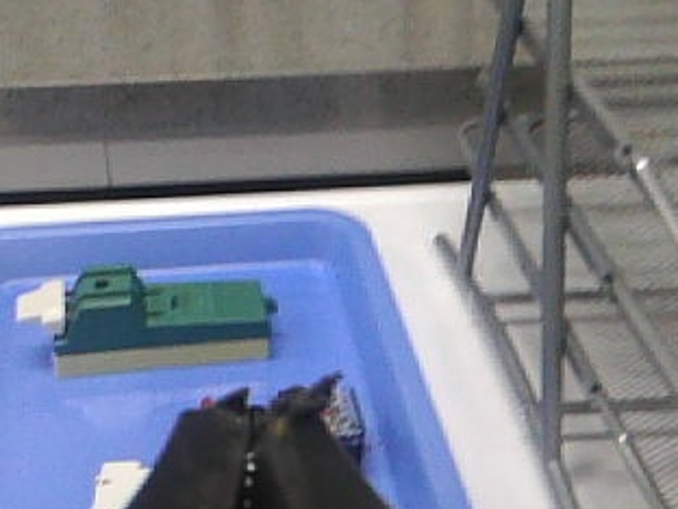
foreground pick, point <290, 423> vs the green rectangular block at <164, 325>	point <290, 423>
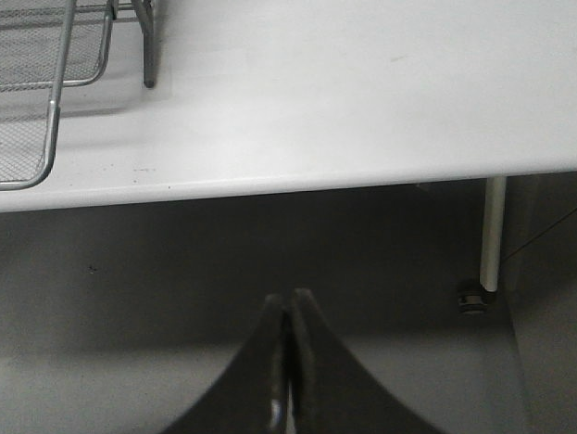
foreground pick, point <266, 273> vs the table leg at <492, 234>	the table leg at <492, 234>
